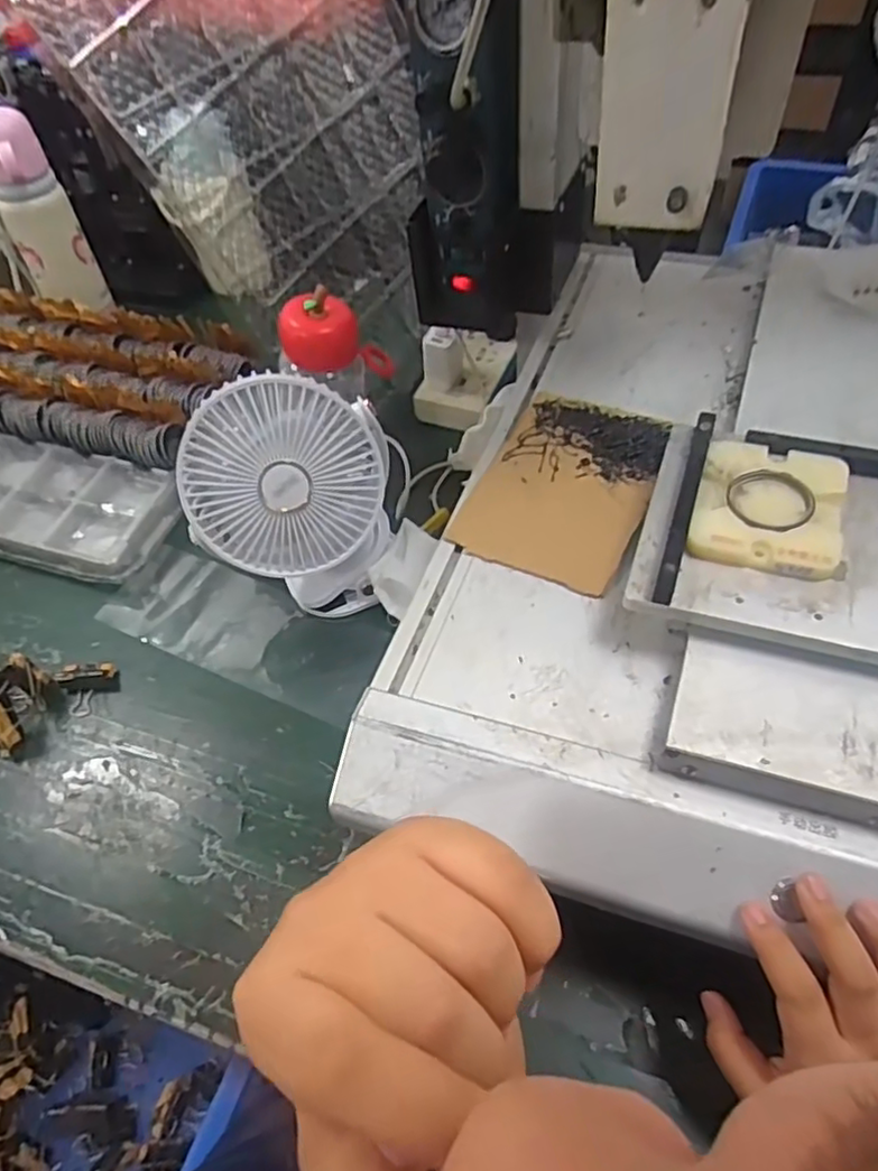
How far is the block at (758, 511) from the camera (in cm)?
38.9
